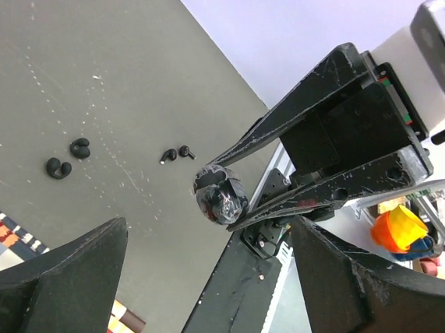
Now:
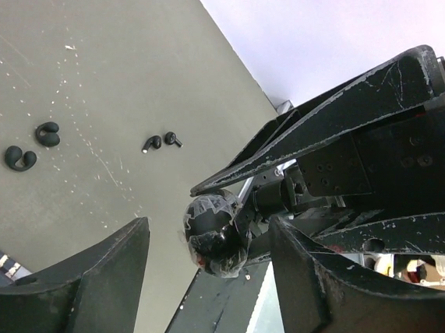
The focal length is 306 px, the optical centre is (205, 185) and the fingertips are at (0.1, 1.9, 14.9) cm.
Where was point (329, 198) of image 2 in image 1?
[313, 174]
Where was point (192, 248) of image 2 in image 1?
[199, 199]
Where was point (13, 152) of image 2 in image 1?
[53, 162]
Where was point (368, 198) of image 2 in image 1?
[338, 165]
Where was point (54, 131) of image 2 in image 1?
[85, 145]
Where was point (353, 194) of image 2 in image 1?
[329, 165]
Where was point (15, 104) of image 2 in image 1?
[54, 124]
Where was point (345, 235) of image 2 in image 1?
[318, 189]
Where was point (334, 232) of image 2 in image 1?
[309, 188]
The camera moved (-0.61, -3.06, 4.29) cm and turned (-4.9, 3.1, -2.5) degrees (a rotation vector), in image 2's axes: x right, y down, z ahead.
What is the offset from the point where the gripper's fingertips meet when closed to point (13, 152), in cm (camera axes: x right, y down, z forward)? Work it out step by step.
Match in image 1: (53, 162)
Lens distortion: small
Without the rotation = (53, 162) rotated by (4.9, -3.1, 2.5) degrees = (32, 127)
Shift in y = 127 - 152 = -25 px
Pixels from centre = 127 - 185 = -58 px
Depth = (focal length * move down - pixels from centre * move ahead) / shift = (306 * (-3.06) - (-58) * 4.29) / (-25) = (-936.36 - (-248.82)) / (-25) = -687.54 / (-25) = 27.5 cm
Right of the camera ~ -17.5 cm
Down from the camera ~ -3.1 cm
From the fingertips = (right, down, depth) - fingertips = (-17.5, -3.1, 27.5) - (0.1, 1.9, 14.9) = (-17.6, -5.0, 12.6) cm
If I closed now, would that point be between the fingertips? no
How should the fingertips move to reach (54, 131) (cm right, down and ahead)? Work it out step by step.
Match in image 1: (85, 145)
Lens distortion: small
Without the rotation = (85, 145) rotated by (4.9, -3.1, 2.5) degrees = (66, 111)
Shift in y = 111 - 131 = -20 px
Pixels from centre = 111 - 185 = -74 px
Depth = (focal length * move down - pixels from centre * move ahead) / shift = (306 * (-3.06) - (-74) * 4.29) / (-20) = (-936.36 - (-317.46)) / (-20) = -618.9 / (-20) = 30.9 cm
Right of the camera ~ -15.5 cm
Down from the camera ~ -5.6 cm
From the fingertips = (right, down, depth) - fingertips = (-15.5, -5.6, 30.9) - (0.1, 1.9, 14.9) = (-15.6, -7.5, 16.0) cm
If I closed now, would that point be between the fingertips? no
